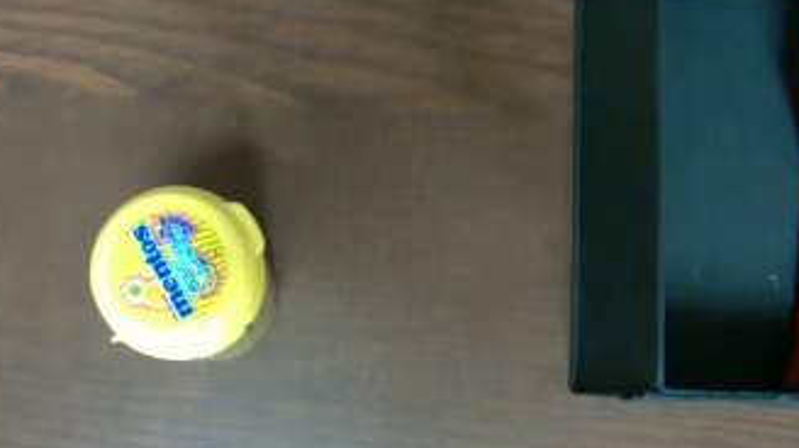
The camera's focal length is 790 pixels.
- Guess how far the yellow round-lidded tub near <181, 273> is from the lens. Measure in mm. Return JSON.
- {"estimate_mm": 250}
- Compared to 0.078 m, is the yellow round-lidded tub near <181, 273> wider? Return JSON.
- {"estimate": false}
